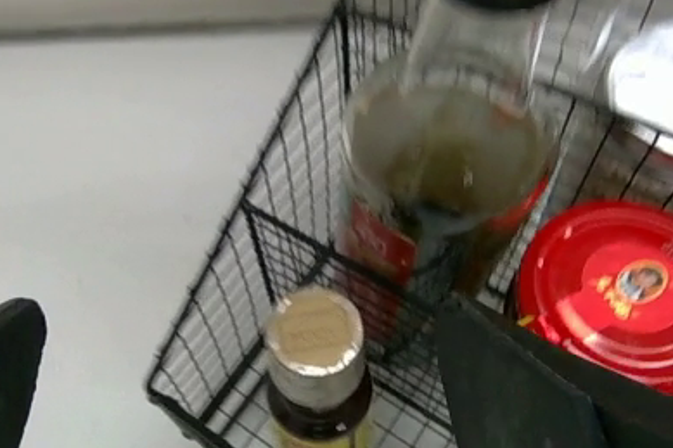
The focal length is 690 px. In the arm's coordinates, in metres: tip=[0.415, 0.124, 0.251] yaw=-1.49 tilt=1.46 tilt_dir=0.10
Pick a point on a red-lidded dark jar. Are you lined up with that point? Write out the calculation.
Red-lidded dark jar: pixel (621, 281)
Where the gripper would land if lowered vertically: (286, 430)
Gap right in the picture ~ 0.106 m
Gap up in the picture ~ 0.032 m
Picture right, in the arm's axes = (cos(yaw), sin(yaw)) = (cos(-1.49), sin(-1.49)) = (0.081, -0.997)
Picture up, in the arm's axes = (-sin(yaw), cos(yaw)) = (0.997, 0.081)
Move = gap right * picture right + gap up * picture up = 0.106 * (0.081, -0.997) + 0.032 * (0.997, 0.081) = (0.040, -0.103) m
New position = tip + move = (0.415, 0.124) + (0.040, -0.103) = (0.455, 0.021) m
Length of the move = sqrt(0.040**2 + (-0.103)**2) = 0.110 m
Lined up (within 0.02 m)? 0.110 >= 0.02, so no
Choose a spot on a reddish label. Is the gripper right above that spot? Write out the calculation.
Reddish label: pixel (371, 243)
Where the gripper would land if lowered vertically: (286, 430)
Gap right in the picture ~ 0.033 m
Gap up in the picture ~ 0.048 m
Picture right, in the arm's axes = (cos(yaw), sin(yaw)) = (cos(-1.49), sin(-1.49)) = (0.081, -0.997)
Picture up, in the arm's axes = (-sin(yaw), cos(yaw)) = (0.997, 0.081)
Move = gap right * picture right + gap up * picture up = 0.033 * (0.081, -0.997) + 0.048 * (0.997, 0.081) = (0.051, -0.029) m
New position = tip + move = (0.415, 0.124) + (0.051, -0.029) = (0.466, 0.095) m
Length of the move = sqrt(0.051**2 + (-0.029)**2) = 0.059 m
Lined up (within 0.02 m)? 0.059 >= 0.02, so no
